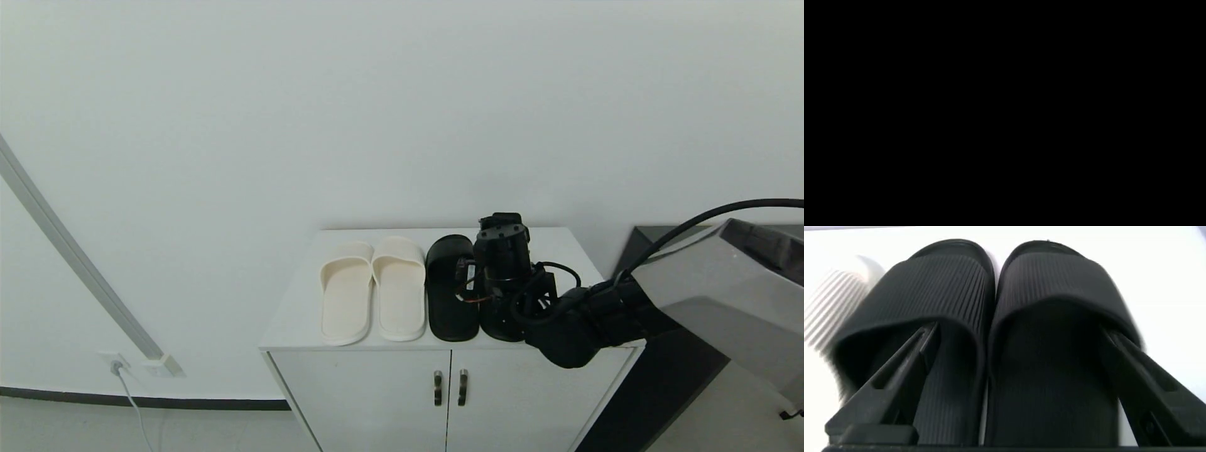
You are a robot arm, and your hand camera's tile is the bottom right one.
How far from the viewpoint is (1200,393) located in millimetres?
171

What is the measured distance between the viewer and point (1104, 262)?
0.596ft

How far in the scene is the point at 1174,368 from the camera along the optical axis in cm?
18.3
